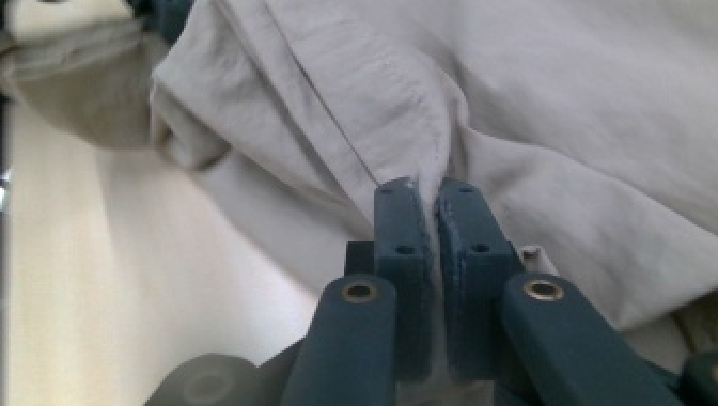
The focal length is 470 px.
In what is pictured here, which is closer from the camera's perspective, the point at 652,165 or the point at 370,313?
the point at 370,313

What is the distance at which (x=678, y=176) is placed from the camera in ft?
0.341

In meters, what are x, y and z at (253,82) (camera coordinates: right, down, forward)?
(-0.033, -0.038, 0.148)

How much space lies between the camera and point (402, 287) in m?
0.077

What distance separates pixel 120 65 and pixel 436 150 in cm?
13.4

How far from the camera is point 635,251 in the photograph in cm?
8.8

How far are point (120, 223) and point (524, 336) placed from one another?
0.649 ft

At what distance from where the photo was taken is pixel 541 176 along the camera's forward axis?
0.107 meters

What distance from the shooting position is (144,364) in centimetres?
17.0

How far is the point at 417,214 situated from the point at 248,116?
76 mm

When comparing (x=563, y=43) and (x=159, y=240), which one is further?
(x=159, y=240)

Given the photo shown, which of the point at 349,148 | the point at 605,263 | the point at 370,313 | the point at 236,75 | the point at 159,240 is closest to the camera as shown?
the point at 370,313

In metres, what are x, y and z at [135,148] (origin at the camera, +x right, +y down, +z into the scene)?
(-0.108, -0.027, 0.229)

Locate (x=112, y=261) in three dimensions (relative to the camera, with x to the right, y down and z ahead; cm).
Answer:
(-10.4, 2.5, 20.3)

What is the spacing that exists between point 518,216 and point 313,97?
6.7 centimetres

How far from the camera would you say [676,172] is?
4.12 inches

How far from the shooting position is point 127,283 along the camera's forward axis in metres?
0.193

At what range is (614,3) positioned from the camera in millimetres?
153

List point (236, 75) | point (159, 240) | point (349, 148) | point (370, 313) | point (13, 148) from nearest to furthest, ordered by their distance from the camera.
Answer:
point (370, 313) < point (349, 148) < point (236, 75) < point (159, 240) < point (13, 148)

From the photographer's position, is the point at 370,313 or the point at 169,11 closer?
the point at 370,313

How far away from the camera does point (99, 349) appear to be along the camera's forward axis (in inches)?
7.18

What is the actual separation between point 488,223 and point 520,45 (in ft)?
0.347

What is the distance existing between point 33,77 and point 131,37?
38 millimetres
